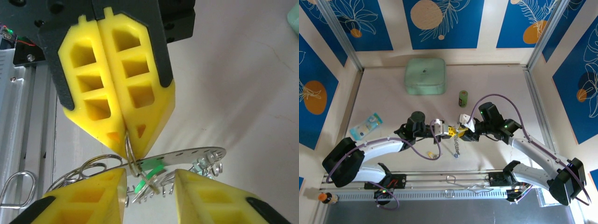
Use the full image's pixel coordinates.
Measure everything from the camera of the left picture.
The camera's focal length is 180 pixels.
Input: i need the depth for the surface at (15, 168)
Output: 26.2cm
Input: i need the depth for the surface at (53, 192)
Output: 6.7cm
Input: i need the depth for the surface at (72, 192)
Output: 6.7cm
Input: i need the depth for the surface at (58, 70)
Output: 8.1cm
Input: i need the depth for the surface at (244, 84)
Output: 31.7cm
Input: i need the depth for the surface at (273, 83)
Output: 31.7cm
